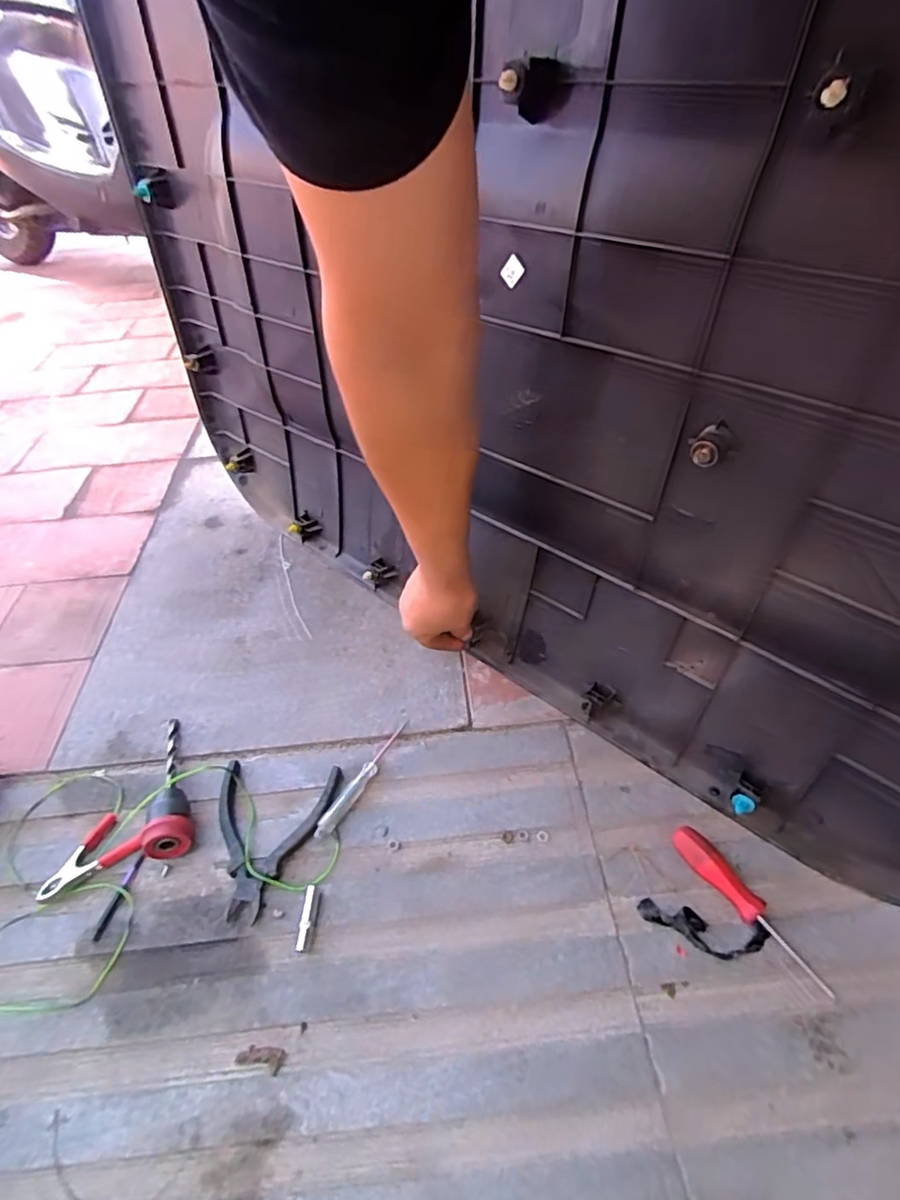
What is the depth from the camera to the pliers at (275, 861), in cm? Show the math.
Edges: (237, 761), (237, 926)
Real size across the view ≈ 15.3 cm
Size in the image = 926 - 761 = 165 px
Focal length ≈ 570 px
Distance from the camera = focal length × real size / size in the image = 570 × 15.3 / 165 = 52.9 cm
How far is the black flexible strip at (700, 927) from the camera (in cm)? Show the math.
Edges: (636, 909), (769, 936)
Real size across the view ≈ 10.8 cm
Size in the image = √((769 - 636)² + (936 - 909)²) = 136 px
Distance from the camera = focal length × real size / size in the image = 570 × 10.8 / 136 = 45.3 cm
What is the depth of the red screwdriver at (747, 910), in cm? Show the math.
Edges: (673, 833), (835, 996)
Real size across the view ≈ 18.6 cm
Size in the image = √((835 - 673)² + (996 - 833)²) = 230 px
Distance from the camera = focal length × real size / size in the image = 570 × 18.6 / 230 = 46.1 cm
